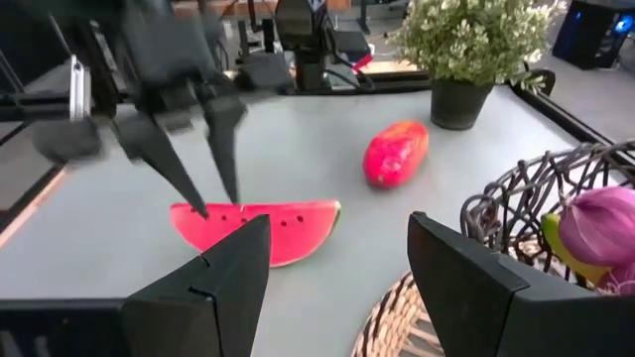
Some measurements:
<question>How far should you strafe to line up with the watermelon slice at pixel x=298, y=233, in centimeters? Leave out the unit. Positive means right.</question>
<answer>-2.6</answer>
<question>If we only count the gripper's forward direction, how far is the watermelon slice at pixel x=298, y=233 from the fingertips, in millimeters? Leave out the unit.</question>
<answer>147</answer>
